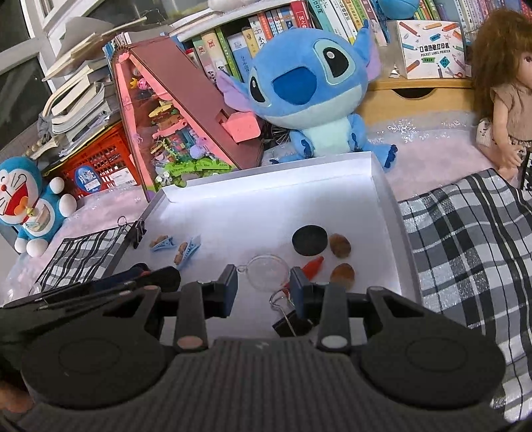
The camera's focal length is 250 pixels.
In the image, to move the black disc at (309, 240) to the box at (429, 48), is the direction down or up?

up

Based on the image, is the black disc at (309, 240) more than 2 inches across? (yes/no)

no

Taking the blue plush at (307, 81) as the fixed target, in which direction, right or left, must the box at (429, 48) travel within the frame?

left

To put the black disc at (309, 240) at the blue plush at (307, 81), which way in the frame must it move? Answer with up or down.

up

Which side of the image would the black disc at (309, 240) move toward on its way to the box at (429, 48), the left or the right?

right

